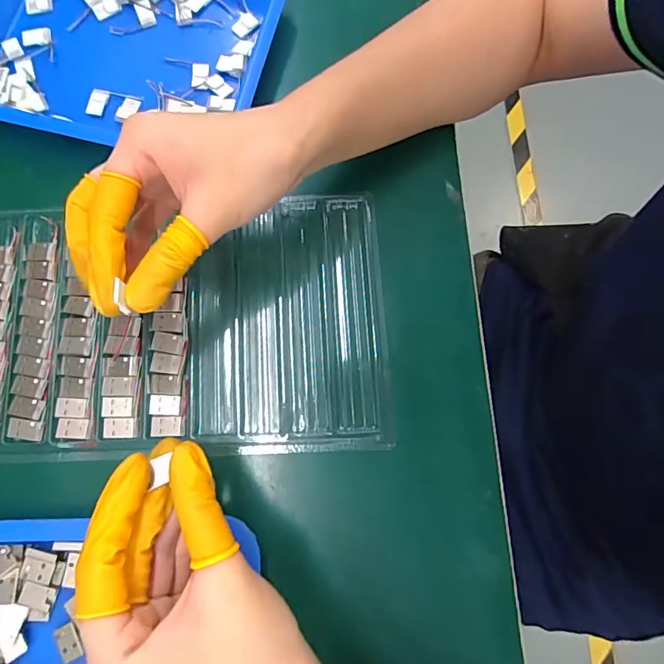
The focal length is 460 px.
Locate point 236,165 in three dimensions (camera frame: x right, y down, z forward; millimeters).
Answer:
(-44, -76, 200)

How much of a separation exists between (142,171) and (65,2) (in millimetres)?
241

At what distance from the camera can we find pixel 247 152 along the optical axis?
20.2cm

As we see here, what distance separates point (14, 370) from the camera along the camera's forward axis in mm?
260

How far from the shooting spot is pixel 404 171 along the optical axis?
0.32 m

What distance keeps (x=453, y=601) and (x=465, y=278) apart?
0.617 feet

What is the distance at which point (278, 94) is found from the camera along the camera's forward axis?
36.3 cm

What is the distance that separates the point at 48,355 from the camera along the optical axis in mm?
264

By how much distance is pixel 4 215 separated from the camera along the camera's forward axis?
0.28 meters

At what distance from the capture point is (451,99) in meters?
0.29

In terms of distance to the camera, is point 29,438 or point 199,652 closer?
point 199,652

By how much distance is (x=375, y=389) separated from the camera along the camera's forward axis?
28.6 centimetres

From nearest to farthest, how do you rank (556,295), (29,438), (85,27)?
1. (29,438)
2. (85,27)
3. (556,295)

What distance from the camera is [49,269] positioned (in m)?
0.27

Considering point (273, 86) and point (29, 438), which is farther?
point (273, 86)

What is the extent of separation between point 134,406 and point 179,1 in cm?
29.3

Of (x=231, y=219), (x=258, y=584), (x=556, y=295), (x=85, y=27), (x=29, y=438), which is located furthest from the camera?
(x=556, y=295)

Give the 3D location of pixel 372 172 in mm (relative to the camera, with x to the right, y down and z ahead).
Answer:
(25, -109, 312)

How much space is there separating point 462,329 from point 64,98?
0.31 meters

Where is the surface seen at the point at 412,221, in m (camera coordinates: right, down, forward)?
(0.051, -0.075, 0.311)

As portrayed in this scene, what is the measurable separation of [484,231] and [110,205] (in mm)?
1095

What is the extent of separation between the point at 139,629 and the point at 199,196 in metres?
0.17

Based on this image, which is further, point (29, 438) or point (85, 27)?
point (85, 27)
